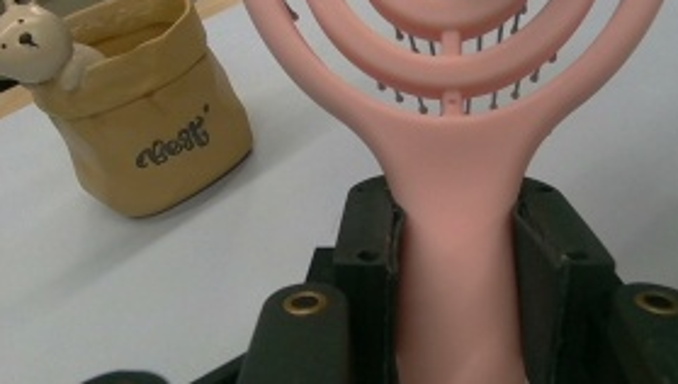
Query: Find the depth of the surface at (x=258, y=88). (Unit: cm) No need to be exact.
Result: approx. 32 cm
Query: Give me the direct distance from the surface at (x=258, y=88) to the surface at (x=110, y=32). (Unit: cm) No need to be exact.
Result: approx. 9 cm
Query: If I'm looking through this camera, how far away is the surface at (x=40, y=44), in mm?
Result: approx. 196 mm
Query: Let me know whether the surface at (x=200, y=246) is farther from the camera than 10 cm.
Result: yep
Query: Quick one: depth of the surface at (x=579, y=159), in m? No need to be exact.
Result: approx. 0.22 m
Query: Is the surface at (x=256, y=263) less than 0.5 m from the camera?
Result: yep
